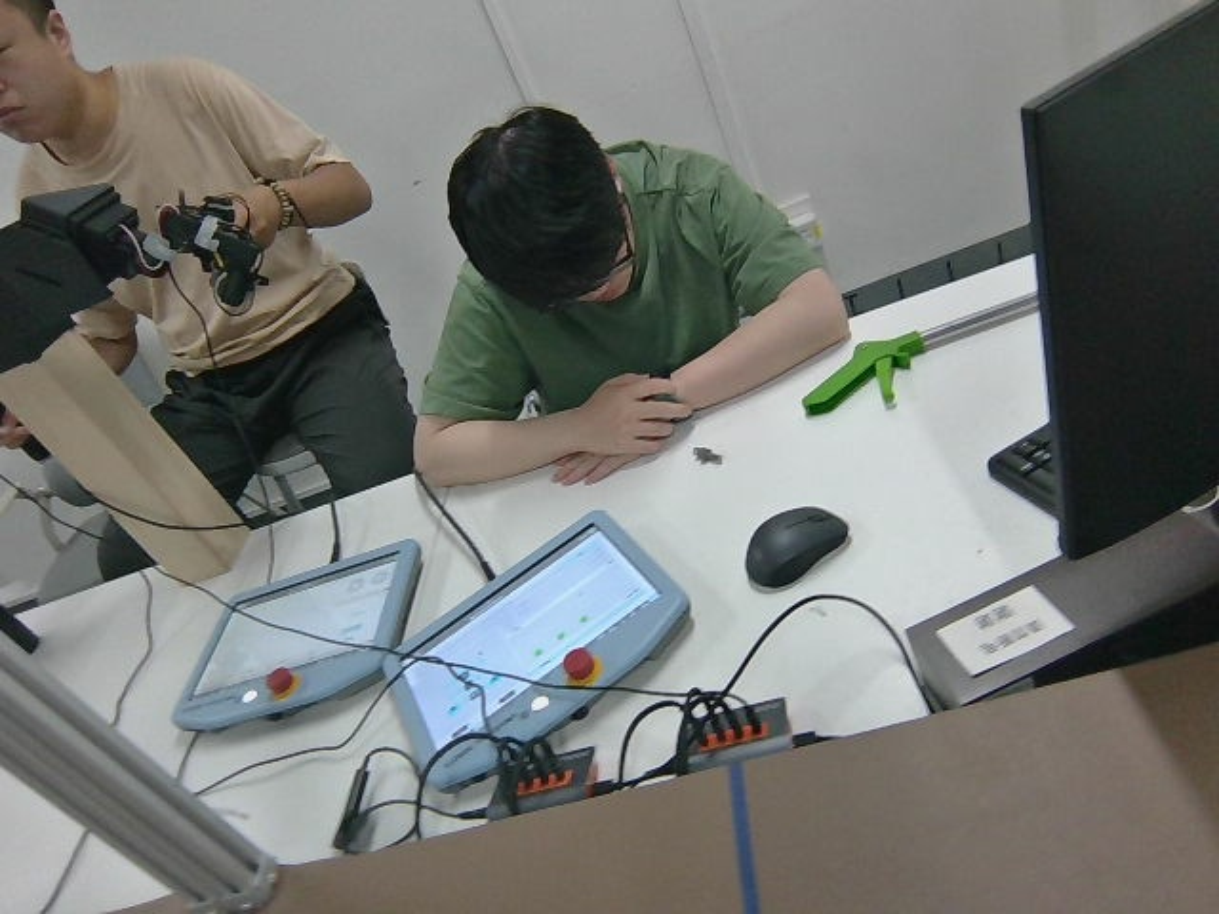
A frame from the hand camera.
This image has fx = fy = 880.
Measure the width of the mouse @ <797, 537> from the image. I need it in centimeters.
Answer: 6.0 centimeters
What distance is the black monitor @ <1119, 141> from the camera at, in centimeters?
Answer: 41.1 centimeters
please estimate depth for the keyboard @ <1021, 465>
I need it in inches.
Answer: 32.3 inches
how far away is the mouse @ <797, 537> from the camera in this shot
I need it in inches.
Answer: 33.4 inches
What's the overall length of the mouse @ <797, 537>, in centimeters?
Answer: 9.9 centimeters
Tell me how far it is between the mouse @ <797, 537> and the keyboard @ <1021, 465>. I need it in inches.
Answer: 8.5 inches
